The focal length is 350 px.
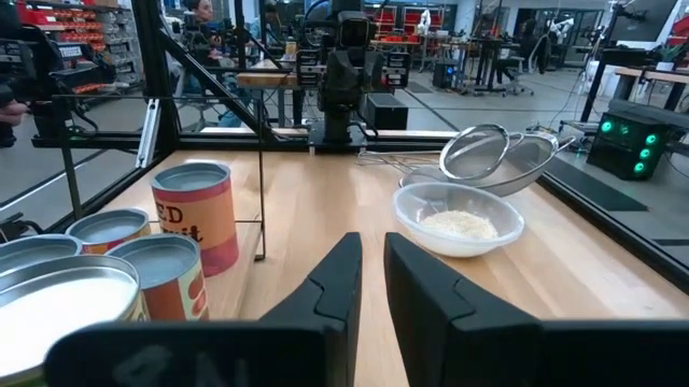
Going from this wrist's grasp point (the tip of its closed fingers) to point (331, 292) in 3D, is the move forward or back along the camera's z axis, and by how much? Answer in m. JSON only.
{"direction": "back", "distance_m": 0.042}

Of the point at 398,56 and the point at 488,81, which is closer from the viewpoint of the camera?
the point at 398,56

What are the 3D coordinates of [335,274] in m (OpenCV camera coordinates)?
(-0.002, 0.018, 0.075)

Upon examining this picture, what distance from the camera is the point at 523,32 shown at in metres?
4.902

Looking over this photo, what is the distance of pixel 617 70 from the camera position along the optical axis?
3.060 meters

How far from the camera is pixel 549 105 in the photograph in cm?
452.2

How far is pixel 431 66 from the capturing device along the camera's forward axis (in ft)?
17.952

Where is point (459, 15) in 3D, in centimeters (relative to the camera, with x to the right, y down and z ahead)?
(165.2, -253.2, 493.1)

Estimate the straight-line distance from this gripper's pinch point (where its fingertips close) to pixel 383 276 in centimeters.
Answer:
28.5

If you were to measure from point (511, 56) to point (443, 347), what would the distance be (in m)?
6.006

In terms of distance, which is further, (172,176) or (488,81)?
(488,81)

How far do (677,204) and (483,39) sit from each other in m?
3.298

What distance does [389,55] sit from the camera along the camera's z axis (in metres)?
0.571

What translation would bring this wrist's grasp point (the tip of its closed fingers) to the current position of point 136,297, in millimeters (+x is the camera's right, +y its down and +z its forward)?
(-99, 26, 38)

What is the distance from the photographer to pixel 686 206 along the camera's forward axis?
2515 mm

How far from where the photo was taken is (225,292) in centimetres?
28.5

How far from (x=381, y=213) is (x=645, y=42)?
142.69 inches

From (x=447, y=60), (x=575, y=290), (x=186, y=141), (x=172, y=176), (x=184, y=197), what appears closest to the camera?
(x=184, y=197)

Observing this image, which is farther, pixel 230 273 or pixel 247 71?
pixel 247 71

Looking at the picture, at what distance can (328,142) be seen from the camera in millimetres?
752

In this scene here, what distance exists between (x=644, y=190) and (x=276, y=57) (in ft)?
10.042

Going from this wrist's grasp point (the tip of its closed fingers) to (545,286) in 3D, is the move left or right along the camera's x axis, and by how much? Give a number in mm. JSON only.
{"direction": "right", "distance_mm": 207}

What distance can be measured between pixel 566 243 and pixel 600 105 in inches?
172.48

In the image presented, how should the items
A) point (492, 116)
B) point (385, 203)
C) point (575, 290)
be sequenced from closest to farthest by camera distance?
1. point (575, 290)
2. point (385, 203)
3. point (492, 116)

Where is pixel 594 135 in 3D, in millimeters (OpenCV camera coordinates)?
(2384, -539, 3266)

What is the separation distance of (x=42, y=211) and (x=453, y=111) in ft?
13.915

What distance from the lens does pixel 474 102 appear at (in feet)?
15.360
